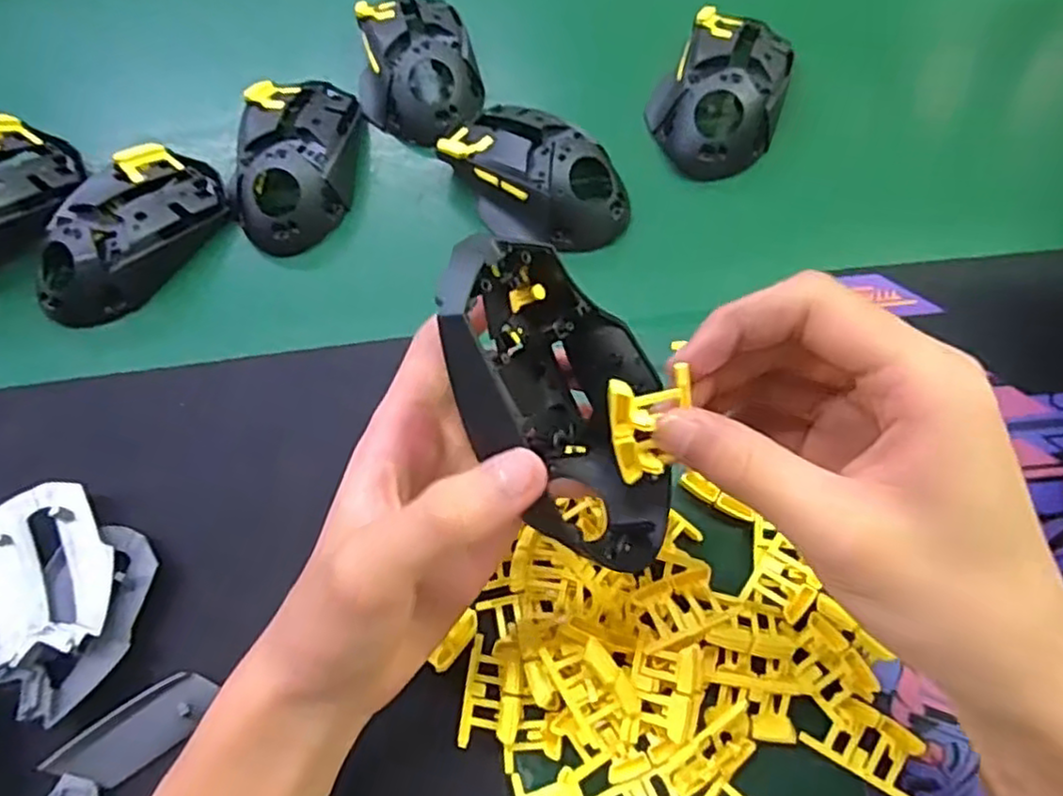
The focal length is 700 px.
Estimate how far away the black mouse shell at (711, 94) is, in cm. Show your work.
Opposite edges: (764, 22), (681, 177)
True span ≈ 10.2 cm
Span in pixels = √((764 - 681)² + (177 - 22)²) = 176 px
Depth = focal length · true span / span in pixels = 700 · 10.2 / 176 = 40.6 cm
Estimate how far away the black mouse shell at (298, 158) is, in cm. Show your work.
Opposite edges: (298, 83), (298, 255)
True span ≈ 9.9 cm
Span in pixels = 255 - 83 = 172 px
Depth = focal length · true span / span in pixels = 700 · 9.9 / 172 = 40.3 cm
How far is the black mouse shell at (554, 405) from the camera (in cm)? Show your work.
Opposite edges: (451, 256), (662, 545)
True span ≈ 12.0 cm
Span in pixels = √((662 - 451)² + (545 - 256)²) = 358 px
Depth = focal length · true span / span in pixels = 700 · 12.0 / 358 = 23.5 cm
